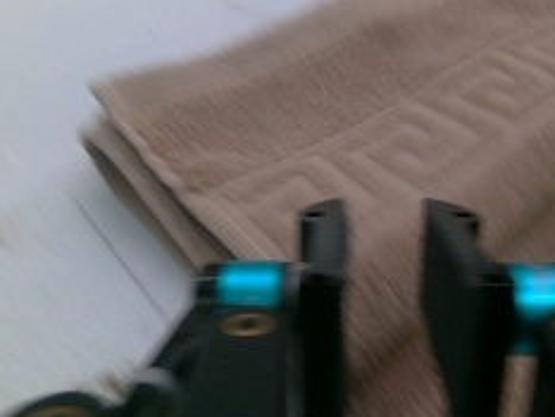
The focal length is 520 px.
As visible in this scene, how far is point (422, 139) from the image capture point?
18.2cm

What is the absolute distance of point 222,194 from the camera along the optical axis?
0.17 m

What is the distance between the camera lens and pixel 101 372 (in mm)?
146

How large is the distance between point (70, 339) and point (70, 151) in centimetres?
7.8

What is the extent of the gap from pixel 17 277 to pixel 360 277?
0.355ft

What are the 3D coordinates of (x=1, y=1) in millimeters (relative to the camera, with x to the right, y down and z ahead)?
(-135, -102, 273)

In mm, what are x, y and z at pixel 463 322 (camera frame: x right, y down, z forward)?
(30, 18, 79)

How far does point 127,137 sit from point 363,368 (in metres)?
0.10

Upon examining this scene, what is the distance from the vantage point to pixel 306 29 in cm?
22.5

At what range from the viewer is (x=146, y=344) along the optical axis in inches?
5.91

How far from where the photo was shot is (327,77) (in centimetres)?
20.7

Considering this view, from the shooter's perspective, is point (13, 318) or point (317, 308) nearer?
point (317, 308)

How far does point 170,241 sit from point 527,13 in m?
0.19

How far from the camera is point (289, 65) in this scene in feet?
0.69

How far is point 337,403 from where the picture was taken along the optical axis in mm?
82

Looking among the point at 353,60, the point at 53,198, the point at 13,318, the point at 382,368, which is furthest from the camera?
the point at 353,60

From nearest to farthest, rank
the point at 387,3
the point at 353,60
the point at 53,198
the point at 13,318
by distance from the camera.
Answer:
the point at 13,318
the point at 53,198
the point at 353,60
the point at 387,3

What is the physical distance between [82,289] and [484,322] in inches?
4.97

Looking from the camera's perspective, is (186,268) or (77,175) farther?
(77,175)

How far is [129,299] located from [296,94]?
9.7 centimetres

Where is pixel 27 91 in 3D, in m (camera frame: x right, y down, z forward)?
(-0.102, -0.048, 0.226)

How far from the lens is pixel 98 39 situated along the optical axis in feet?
0.82

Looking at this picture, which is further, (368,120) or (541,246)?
(368,120)
